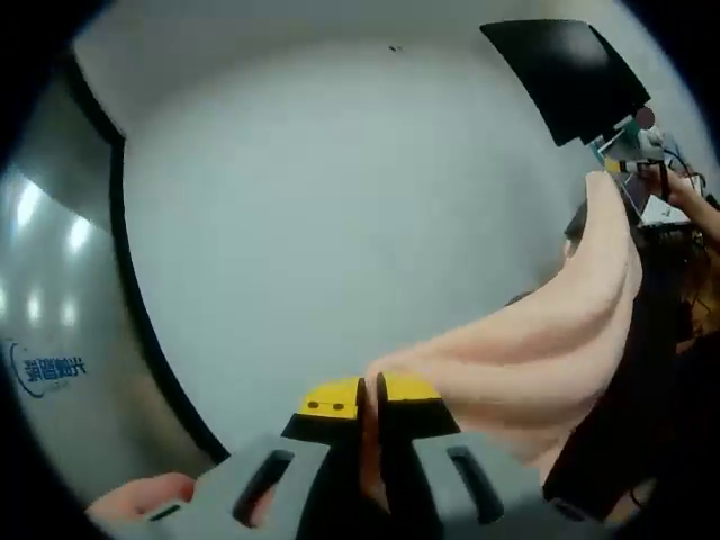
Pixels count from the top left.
What's the range from the camera to pixel 531,275? (in metres) Round it. Number only.

0.88

For this image, is the camera closer to pixel 497,169 or not, when compared with pixel 299,186? Answer yes or no.

No.

What's the z-distance of pixel 371,102 from the camera? (in metres) Round it. Number only.

0.85

In terms of distance to the camera, which is greater: pixel 501,278 or pixel 207,258?

pixel 501,278

